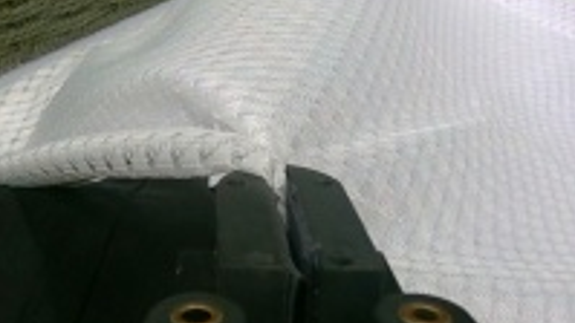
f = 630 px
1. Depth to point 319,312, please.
Looking through the camera, point 319,312 is about 80 millimetres away.
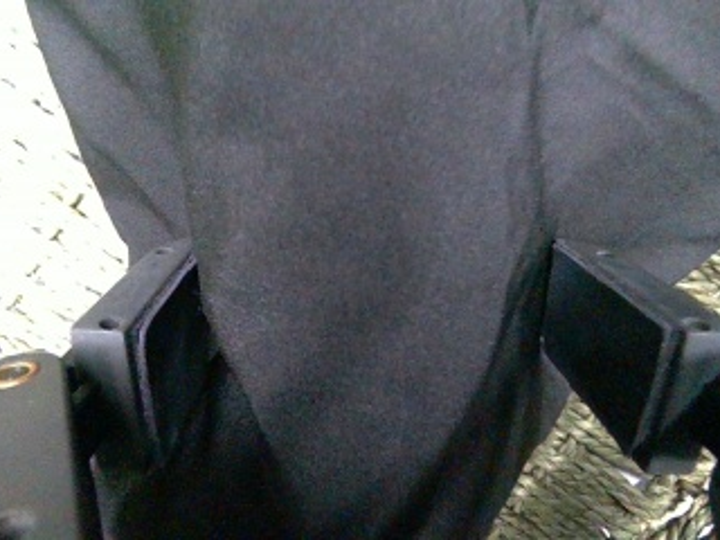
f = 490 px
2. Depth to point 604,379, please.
Looking through the camera, point 604,379 is about 83 millimetres away.
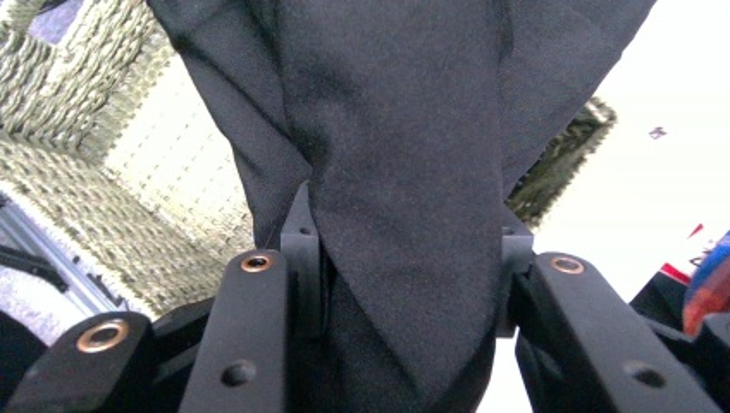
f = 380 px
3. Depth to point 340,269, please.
Looking through the camera, point 340,269 is about 82 millimetres away.
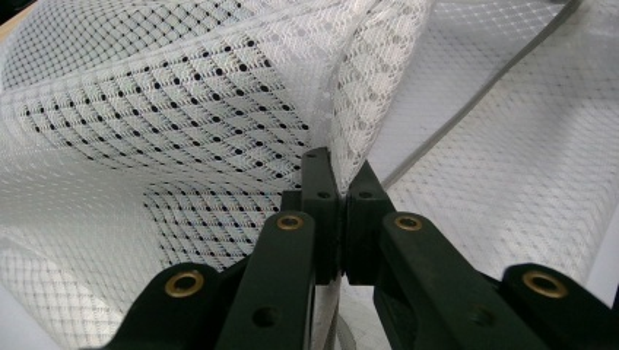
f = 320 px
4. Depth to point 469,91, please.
Looking through the camera, point 469,91 is about 217 millimetres away.
